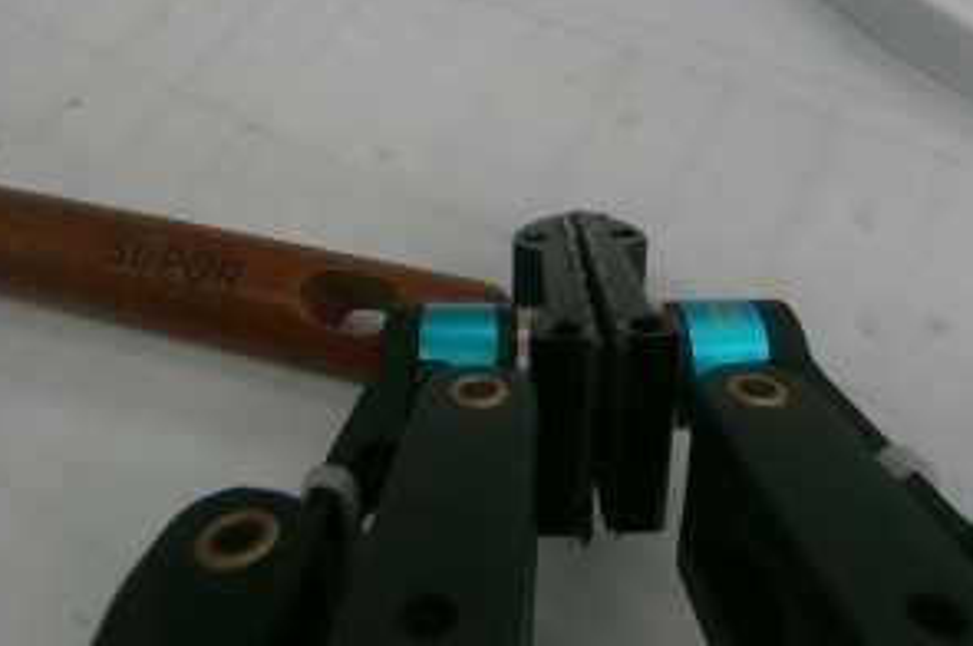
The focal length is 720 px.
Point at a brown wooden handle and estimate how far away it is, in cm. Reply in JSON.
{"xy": [252, 294], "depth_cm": 10.1}
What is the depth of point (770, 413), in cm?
6.5
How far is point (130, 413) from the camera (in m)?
0.112
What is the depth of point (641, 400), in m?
0.076
